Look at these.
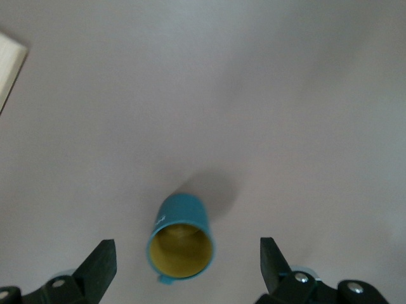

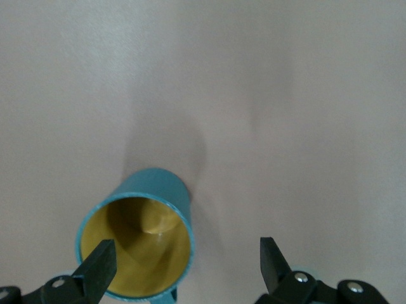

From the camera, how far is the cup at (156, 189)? about 18.5 cm
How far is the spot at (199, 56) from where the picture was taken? about 24.6 cm
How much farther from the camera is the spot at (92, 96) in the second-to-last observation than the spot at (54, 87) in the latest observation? 9.9 cm
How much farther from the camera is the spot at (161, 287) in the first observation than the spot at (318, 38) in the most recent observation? 15.3 cm
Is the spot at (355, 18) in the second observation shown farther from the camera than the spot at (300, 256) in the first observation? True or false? false
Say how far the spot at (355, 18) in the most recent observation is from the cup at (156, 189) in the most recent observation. about 26.1 cm
